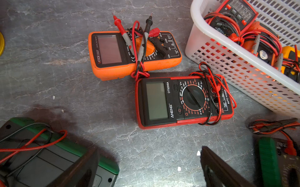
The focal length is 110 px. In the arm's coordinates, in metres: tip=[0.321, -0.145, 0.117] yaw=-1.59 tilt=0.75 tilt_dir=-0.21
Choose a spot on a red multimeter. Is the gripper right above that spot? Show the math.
Red multimeter: at (183, 102)
Going straight down, the gripper lands at: (138, 137)
Offset right in the image: about 0.076 m
Offset up in the image: about 0.058 m
Image right, in the arm's axes = (cos(yaw), sin(yaw)) = (cos(-1.59), sin(-1.59)) = (-0.019, -1.000)
Image up, in the arm's axes = (-sin(yaw), cos(yaw)) = (1.000, -0.019)
Move = offset right * image right + offset up * image up = 0.076 * (-0.019, -1.000) + 0.058 * (1.000, -0.019) = (0.057, -0.077) m
Goal = tip + move = (0.321, -0.145) + (0.057, -0.077) = (0.378, -0.222) m
Distance to move = sqrt(0.057^2 + (-0.077)^2) = 0.096 m
Lined up (within 0.02 m)? 0.096 >= 0.02, so no
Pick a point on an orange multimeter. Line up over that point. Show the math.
Orange multimeter: at (109, 50)
Going straight down, the gripper lands at: (138, 137)
Offset right in the image: about -0.059 m
Offset up in the image: about 0.136 m
Image right, in the arm's axes = (cos(yaw), sin(yaw)) = (cos(-1.59), sin(-1.59)) = (-0.019, -1.000)
Image up, in the arm's axes = (-sin(yaw), cos(yaw)) = (1.000, -0.019)
Move = offset right * image right + offset up * image up = -0.059 * (-0.019, -1.000) + 0.136 * (1.000, -0.019) = (0.137, 0.056) m
Goal = tip + move = (0.321, -0.145) + (0.137, 0.056) = (0.458, -0.089) m
Distance to move = sqrt(0.137^2 + 0.056^2) = 0.148 m
Lined up to begin with (within 0.02 m)? 0.148 >= 0.02, so no
